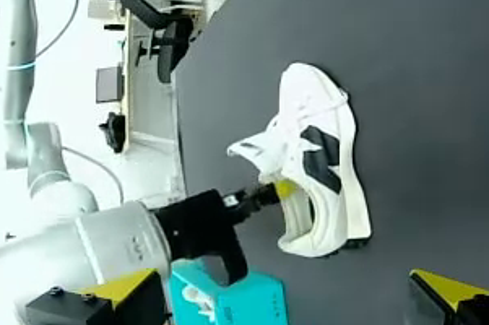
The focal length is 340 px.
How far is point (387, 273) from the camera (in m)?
0.44
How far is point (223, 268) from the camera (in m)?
0.36
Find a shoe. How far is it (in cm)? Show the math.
Pixel: (306, 147)
Opposite edges: (280, 110), (351, 241)
Apparent span = √((351 - 280)² + (241 - 110)²) = 149 px
Physical span ≈ 21.4 cm
Distance = focal length × physical span / apparent span = 340 × 21.4 / 149 = 48.8 cm
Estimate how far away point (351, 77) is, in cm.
48.5
